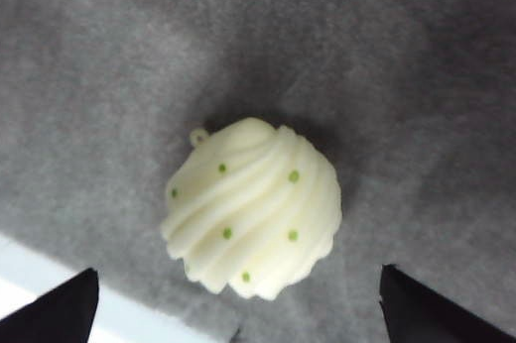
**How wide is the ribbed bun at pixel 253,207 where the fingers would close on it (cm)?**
Something like 5.5 centimeters.

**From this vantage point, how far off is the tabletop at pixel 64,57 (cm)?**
14.9 centimeters from the camera.

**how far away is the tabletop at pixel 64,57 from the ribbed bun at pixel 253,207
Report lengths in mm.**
Somewhere around 82 millimeters.

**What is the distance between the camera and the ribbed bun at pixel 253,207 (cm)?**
Roughly 12.9 centimeters from the viewpoint.

